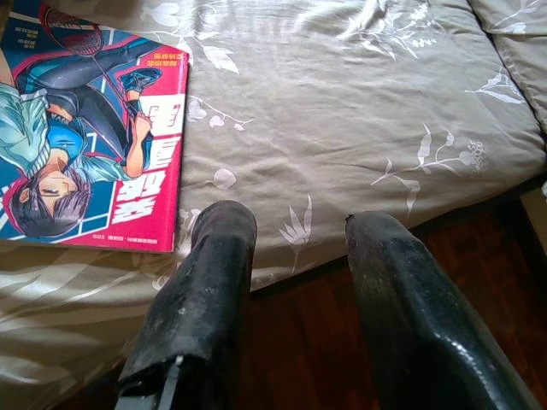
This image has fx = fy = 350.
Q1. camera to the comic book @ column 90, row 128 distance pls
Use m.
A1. 0.249m.

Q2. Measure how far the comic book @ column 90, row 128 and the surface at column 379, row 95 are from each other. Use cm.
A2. 32.8cm.

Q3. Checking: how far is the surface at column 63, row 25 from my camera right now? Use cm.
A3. 26.3cm.

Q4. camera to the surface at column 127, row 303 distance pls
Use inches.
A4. 9.7in.

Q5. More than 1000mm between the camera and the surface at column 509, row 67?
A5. No.

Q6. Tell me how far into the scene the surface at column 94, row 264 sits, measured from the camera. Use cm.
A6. 23.4cm.

